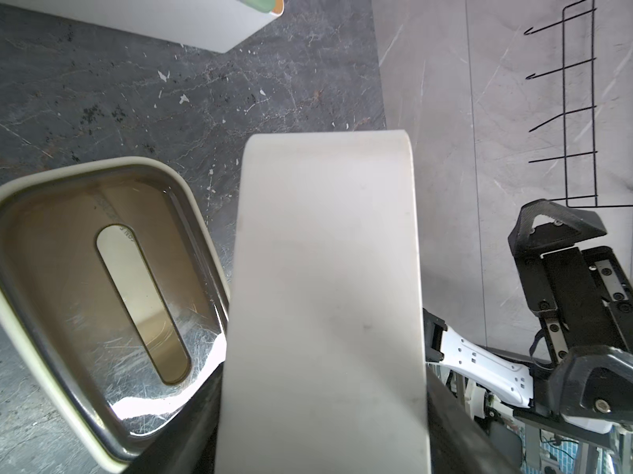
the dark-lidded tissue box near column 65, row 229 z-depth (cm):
15.9
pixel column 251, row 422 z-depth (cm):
7.0
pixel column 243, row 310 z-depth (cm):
7.4
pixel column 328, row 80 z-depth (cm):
46.0
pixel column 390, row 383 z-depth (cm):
6.8
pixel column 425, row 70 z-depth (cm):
61.8
